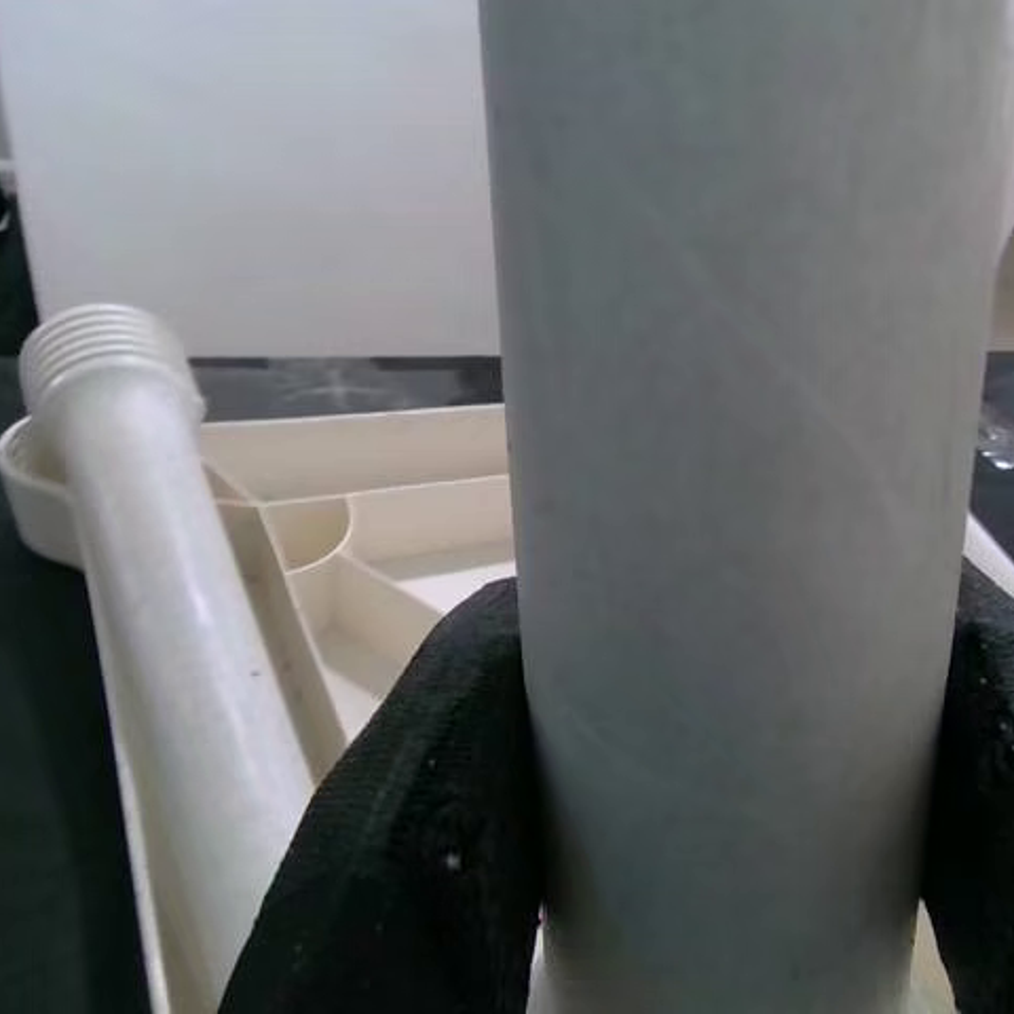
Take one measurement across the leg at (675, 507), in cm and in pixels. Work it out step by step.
True span ≈ 3.5 cm
Edge pixels: (514, 507), (966, 507)
Apparent span = 966 − 514 = 452 px
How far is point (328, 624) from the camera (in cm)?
29.7
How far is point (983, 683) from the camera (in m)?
0.07
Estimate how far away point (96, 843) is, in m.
0.23
